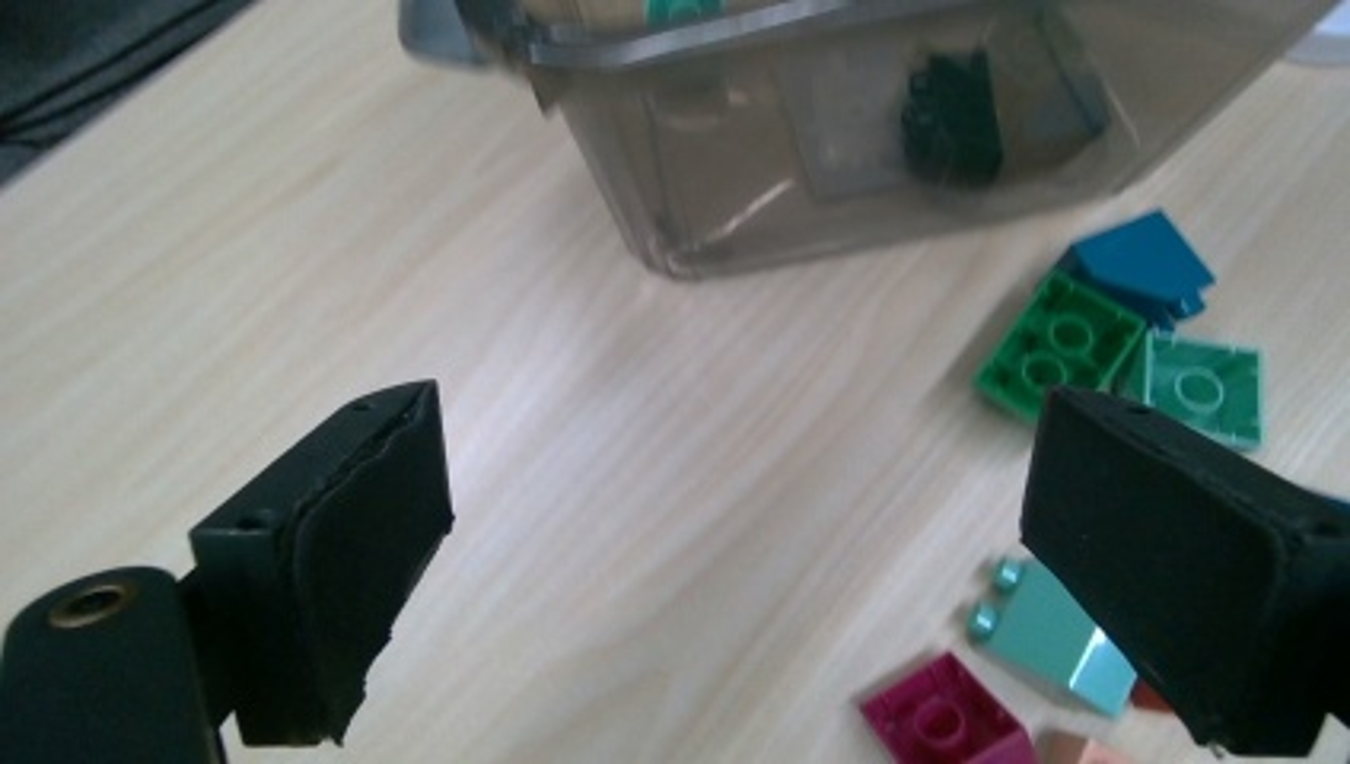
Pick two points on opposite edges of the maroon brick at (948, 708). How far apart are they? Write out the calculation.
Physical span ≈ 3.8 cm
Edges: (861, 708), (1004, 708)
Span in pixels = 1004 − 861 = 143 px
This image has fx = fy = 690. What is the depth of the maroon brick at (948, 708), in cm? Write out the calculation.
Distance = focal length × physical span ÷ span in pixels = 690 × 3.8 ÷ 143 = 18.3 cm
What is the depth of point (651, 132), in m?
0.169
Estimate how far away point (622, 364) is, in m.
0.251
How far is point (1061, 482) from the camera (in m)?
0.088
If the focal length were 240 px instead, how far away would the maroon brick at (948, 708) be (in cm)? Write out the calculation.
Distance = focal length × physical span ÷ span in pixels = 240 × 3.8 ÷ 143 = 6.4 cm
